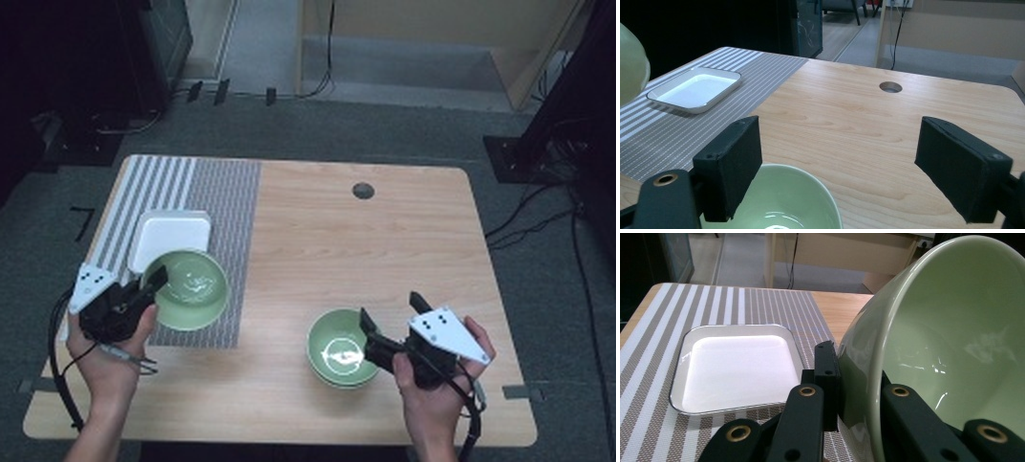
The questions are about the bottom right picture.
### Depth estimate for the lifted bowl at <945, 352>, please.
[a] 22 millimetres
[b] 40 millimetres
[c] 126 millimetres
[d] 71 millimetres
c

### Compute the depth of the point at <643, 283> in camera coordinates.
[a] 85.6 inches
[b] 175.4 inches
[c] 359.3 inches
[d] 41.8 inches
d

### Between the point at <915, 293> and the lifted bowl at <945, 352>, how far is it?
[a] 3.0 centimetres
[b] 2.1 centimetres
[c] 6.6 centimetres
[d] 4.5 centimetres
d

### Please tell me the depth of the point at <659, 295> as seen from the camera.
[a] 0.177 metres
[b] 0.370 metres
b

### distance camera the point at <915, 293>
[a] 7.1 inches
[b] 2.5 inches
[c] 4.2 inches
c

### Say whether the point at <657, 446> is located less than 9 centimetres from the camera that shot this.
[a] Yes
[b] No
b

